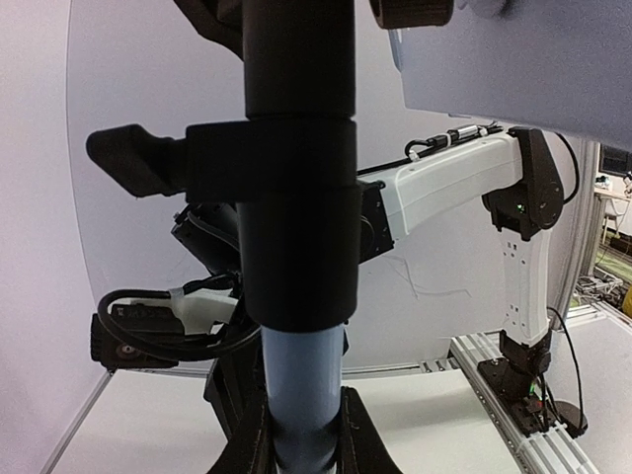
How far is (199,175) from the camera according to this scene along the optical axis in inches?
2.40

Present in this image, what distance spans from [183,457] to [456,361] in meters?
0.552

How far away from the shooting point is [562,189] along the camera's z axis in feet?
1.014

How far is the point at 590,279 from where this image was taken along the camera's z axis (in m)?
2.536

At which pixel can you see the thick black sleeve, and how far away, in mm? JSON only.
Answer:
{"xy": [296, 197], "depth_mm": 59}

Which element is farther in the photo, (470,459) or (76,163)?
(76,163)

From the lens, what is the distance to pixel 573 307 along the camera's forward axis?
72.9 cm

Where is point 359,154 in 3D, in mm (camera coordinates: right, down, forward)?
(88, -127, 540)

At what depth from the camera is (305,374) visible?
0.228 ft

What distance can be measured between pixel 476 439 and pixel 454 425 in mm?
48

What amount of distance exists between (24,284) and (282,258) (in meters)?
0.542

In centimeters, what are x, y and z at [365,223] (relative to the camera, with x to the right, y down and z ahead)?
(4.5, -0.6, 25.4)

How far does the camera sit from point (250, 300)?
0.226 ft

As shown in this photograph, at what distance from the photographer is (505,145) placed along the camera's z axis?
294mm

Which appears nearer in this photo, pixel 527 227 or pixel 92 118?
pixel 527 227

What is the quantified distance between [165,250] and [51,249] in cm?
21.1

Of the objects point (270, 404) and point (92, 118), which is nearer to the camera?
point (270, 404)

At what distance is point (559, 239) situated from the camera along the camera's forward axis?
1.979 feet
